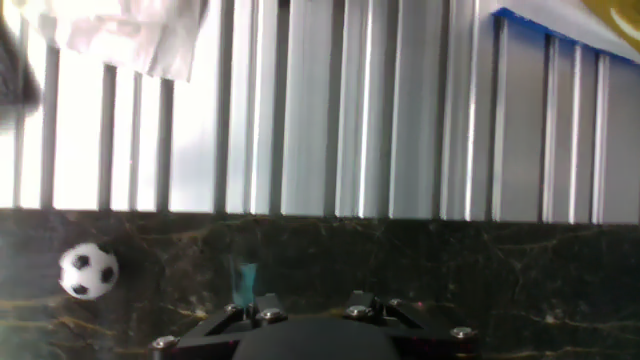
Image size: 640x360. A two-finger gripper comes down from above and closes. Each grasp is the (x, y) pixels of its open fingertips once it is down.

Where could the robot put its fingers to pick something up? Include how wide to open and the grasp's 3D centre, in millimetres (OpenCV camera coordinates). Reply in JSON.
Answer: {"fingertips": [[82, 229], [116, 303]], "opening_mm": 56, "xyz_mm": [-152, 62, 309]}

